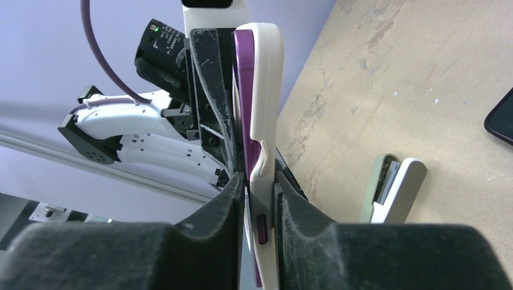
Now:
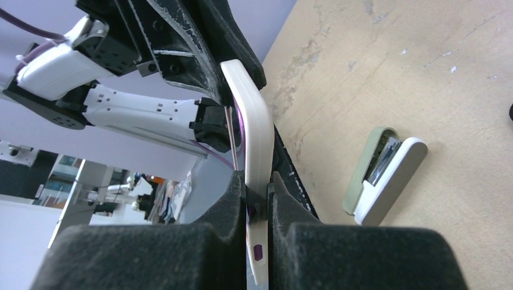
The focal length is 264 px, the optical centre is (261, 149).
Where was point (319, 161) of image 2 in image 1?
[334, 196]
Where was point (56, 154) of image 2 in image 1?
[86, 215]
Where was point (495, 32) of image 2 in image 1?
[462, 69]
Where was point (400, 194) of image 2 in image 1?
[409, 211]
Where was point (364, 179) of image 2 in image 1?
[373, 201]
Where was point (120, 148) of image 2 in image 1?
[146, 205]
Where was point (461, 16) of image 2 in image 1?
[435, 60]
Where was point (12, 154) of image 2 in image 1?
[47, 215]
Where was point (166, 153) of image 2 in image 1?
[188, 210]
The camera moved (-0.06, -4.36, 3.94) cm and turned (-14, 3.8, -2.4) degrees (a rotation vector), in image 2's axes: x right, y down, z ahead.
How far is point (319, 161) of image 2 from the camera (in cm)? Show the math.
Same point in image 1: (334, 196)
Lens distortion: small
Corrected for the turn = (334, 196) rotated by (14, -3.8, 2.4) degrees = (314, 133)
Disparity in y = 133 − 161 = -28 px
Pixels from centre = 133 − 149 = -16 px
Depth = (focal length × move down − pixels from centre × move ahead) / disparity = (264 × (-4.36) − (-16) × 3.94) / (-28) = (-1151.04 − (-63.04)) / (-28) = -1088 / (-28) = 38.9 cm
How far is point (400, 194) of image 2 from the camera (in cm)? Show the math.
Same point in image 1: (409, 211)
Lens distortion: small
Corrected for the turn = (409, 211) rotated by (14, -3.8, 2.4) degrees = (382, 150)
Disparity in y = 150 − 194 = -44 px
Pixels from centre = 150 − 149 = 1 px
Depth = (focal length × move down − pixels from centre × move ahead) / disparity = (264 × (-4.36) − 1 × 3.94) / (-44) = (-1151.04 − 3.94) / (-44) = -1154.98 / (-44) = 26.2 cm
